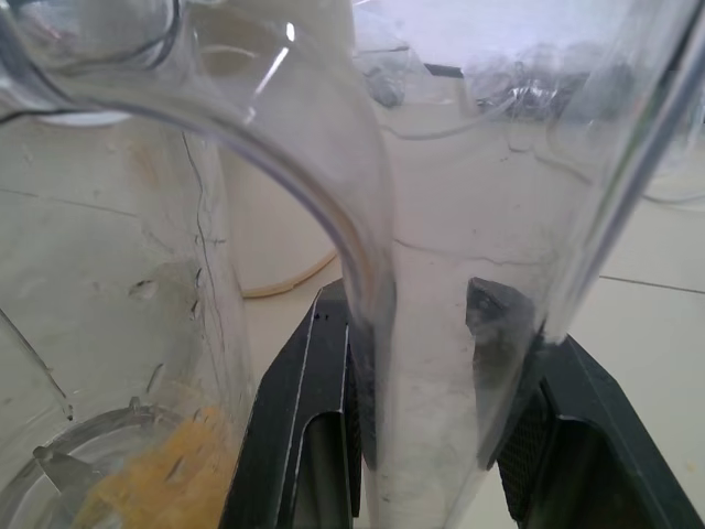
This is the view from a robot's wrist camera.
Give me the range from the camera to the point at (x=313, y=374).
6.5 cm
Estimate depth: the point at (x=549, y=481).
6.4 cm
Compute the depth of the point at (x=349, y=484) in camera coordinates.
7.0 cm
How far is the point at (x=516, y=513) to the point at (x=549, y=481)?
1.0 cm
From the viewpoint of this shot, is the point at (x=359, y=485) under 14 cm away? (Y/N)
Y
